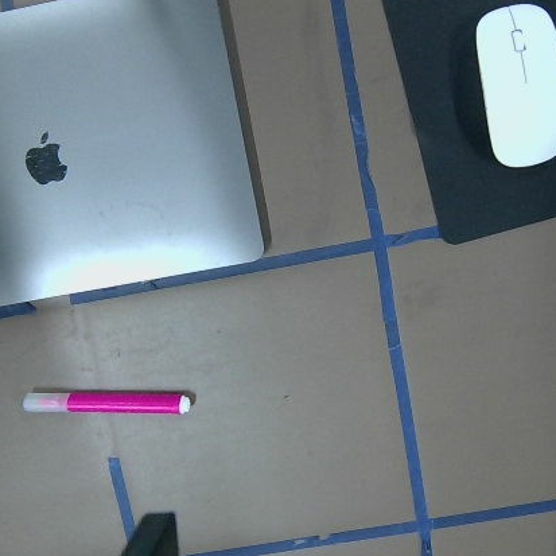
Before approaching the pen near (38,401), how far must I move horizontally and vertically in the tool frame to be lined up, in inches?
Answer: left by 9.5 inches; down by 2.6 inches
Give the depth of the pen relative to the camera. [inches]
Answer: 20.2 inches
